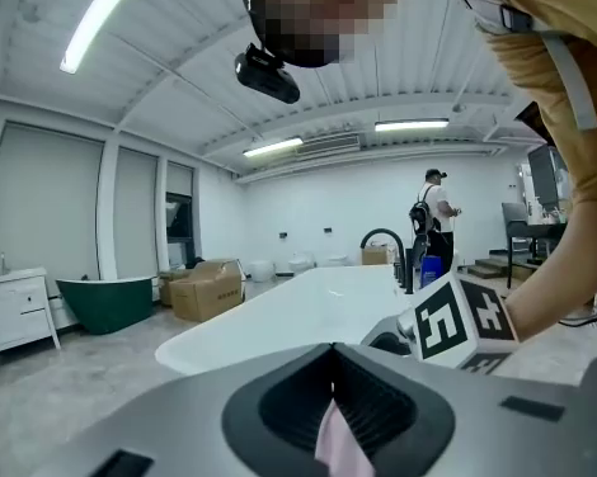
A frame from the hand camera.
| the spot at pixel (168, 221) depth (from camera) (m) | 3.33 |
| the spot at pixel (160, 258) → the spot at pixel (328, 264) length (m) | 2.97 |
| camera depth of the spot at pixel (160, 258) (m) | 2.99 |
| depth of the spot at pixel (207, 212) (m) | 3.92 |
